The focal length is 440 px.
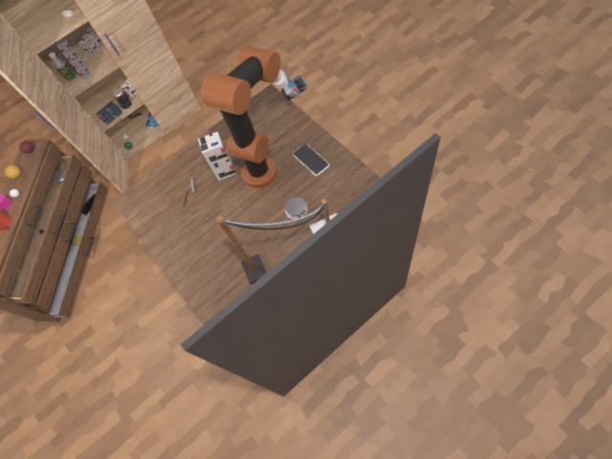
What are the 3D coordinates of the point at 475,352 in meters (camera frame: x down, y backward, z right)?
(0.615, -2.192, 0.849)

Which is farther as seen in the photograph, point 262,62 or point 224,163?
point 224,163

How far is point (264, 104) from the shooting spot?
188.9cm

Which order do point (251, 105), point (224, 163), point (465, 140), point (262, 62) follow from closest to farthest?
1. point (262, 62)
2. point (224, 163)
3. point (251, 105)
4. point (465, 140)

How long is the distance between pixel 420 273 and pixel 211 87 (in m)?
1.58

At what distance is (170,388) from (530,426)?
177.6 cm

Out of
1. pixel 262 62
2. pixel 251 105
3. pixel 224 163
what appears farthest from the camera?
pixel 251 105

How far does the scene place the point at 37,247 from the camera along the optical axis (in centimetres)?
240.8

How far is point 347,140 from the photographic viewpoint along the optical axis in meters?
2.84

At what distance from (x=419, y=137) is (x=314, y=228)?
1.49 m

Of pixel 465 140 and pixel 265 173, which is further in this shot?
pixel 465 140

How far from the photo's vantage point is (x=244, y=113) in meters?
1.39

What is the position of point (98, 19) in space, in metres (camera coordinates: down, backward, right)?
(-1.079, -2.251, -1.064)

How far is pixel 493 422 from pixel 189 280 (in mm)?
1557

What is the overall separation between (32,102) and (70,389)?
59.07 inches

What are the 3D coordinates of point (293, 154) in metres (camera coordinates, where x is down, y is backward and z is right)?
(-0.300, -1.749, -0.052)

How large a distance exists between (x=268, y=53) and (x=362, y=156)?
142.0 cm

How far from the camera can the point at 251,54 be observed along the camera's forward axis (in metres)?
1.45

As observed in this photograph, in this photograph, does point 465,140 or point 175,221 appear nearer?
point 175,221

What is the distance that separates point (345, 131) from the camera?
113.10 inches

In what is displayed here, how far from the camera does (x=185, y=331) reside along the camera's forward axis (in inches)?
95.89

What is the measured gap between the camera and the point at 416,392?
7.050 ft

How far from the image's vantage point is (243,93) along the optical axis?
131.1cm
